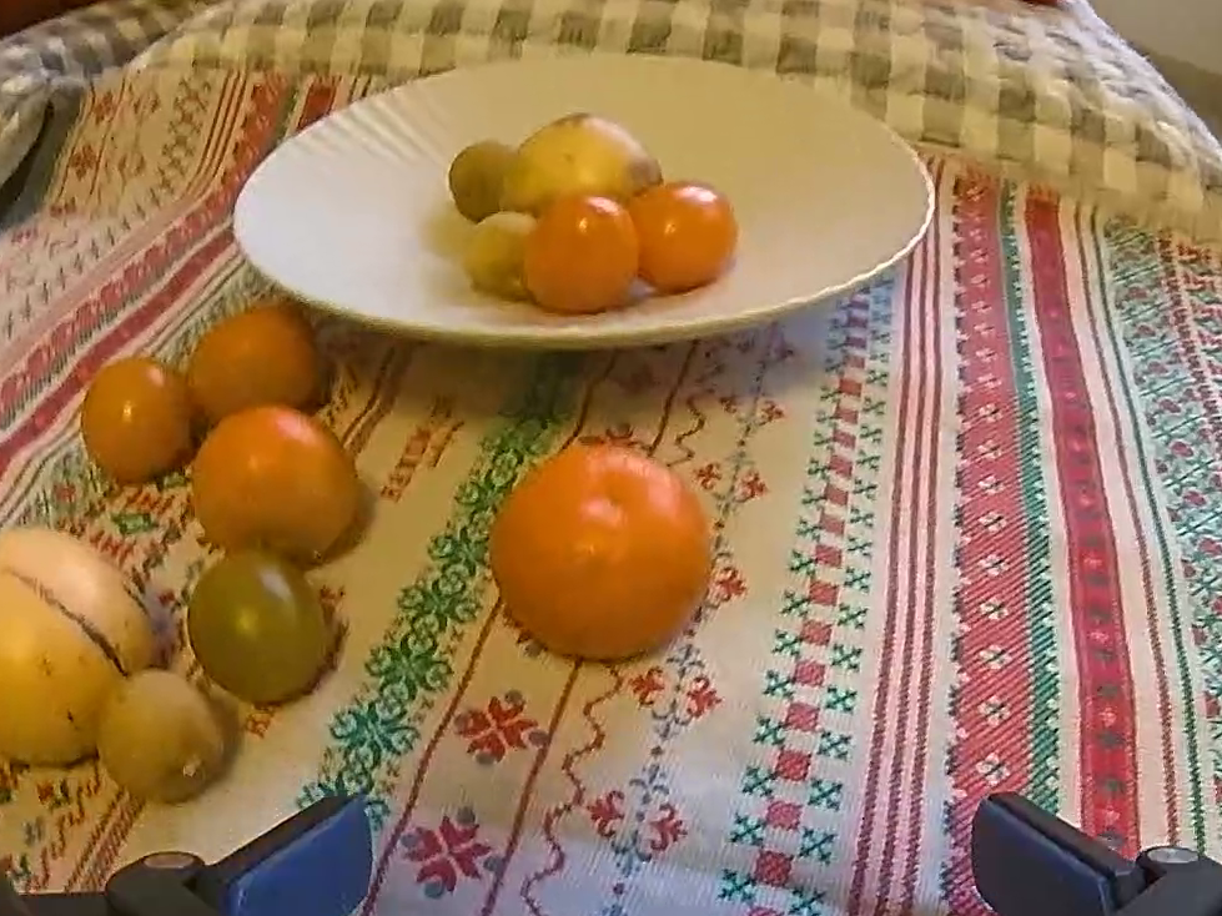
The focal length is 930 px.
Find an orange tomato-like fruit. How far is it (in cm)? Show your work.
Position in the image: (604, 540)
Opposite edges: (517, 485), (687, 622)
Size in the image = sqrt((687 - 517)^2 + (622 - 485)^2) = 218 px
True size ≈ 4.3 cm
Distance = focal length * true size / size in the image = 930 * 4.3 / 218 = 18.3 cm
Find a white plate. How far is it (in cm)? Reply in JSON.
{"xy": [348, 214], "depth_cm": 27.5}
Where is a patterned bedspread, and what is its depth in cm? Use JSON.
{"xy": [1111, 518], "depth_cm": 23.4}
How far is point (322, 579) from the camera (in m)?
0.205
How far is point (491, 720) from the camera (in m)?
0.182
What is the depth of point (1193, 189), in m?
0.323
